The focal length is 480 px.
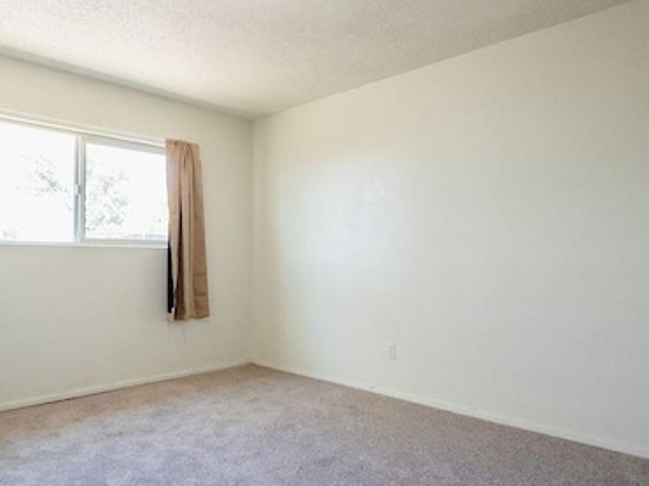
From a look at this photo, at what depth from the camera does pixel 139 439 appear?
276 cm

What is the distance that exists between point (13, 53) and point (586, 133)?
3861 mm

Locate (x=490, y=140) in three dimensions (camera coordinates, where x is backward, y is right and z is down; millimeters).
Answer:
(-3342, 1133, -701)

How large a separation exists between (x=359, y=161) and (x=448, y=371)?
1849 mm

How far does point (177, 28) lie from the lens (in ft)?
9.84

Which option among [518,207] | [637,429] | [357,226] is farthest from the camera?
[357,226]

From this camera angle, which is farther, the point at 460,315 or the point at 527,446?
the point at 460,315

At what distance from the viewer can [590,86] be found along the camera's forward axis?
9.60ft

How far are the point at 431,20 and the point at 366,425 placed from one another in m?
2.58

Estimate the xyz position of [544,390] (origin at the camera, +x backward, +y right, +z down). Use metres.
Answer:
(-3.02, 1.37, 0.92)

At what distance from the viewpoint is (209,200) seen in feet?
15.2

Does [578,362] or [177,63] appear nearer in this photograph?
[578,362]

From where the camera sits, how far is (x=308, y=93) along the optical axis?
427cm

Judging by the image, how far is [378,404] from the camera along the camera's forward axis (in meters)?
3.55

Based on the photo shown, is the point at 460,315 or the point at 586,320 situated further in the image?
the point at 460,315

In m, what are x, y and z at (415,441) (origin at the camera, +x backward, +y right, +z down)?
(-2.82, 0.53, 1.17)

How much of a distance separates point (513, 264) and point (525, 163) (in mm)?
668

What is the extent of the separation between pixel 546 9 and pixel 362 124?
63.3 inches

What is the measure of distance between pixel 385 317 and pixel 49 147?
2958 millimetres

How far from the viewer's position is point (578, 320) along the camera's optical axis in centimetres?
293

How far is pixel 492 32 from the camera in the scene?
314 centimetres

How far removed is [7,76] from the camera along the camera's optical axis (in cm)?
336

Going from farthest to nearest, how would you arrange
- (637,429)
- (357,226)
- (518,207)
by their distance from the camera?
(357,226)
(518,207)
(637,429)
